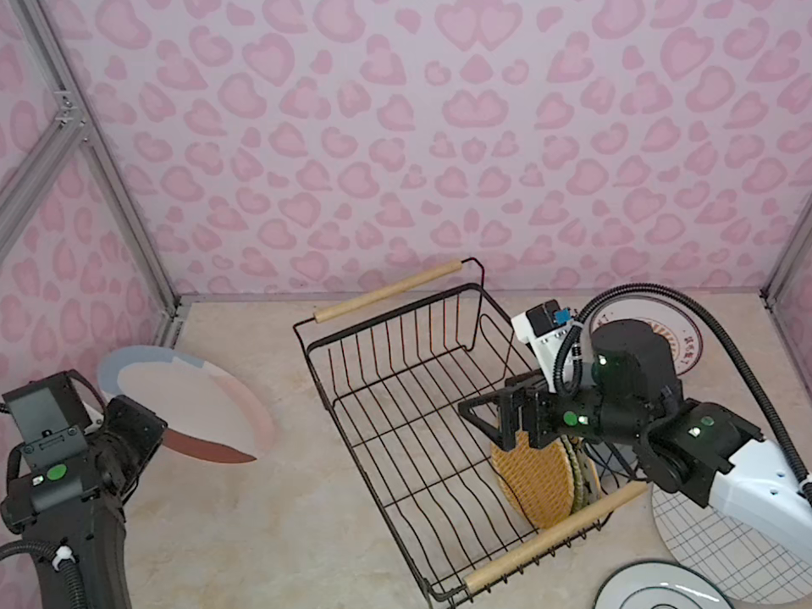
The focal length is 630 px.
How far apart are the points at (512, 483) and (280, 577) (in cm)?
35.7
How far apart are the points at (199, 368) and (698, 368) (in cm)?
83.4
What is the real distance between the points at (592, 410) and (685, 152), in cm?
60.4
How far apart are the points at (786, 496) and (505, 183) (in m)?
0.725
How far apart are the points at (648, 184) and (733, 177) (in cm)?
14.3
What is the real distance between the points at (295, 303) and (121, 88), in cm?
45.5
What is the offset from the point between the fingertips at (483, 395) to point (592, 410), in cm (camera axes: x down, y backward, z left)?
0.7, 10.2, -10.2
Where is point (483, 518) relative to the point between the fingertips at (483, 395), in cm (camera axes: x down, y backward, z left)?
18.8, -16.3, -1.2
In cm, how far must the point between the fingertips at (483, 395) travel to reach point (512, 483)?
25.5
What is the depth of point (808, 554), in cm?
49.5
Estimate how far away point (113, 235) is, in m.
1.085
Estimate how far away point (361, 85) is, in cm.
95.3
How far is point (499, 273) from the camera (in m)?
1.228
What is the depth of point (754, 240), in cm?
117.8
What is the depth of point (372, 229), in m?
1.150
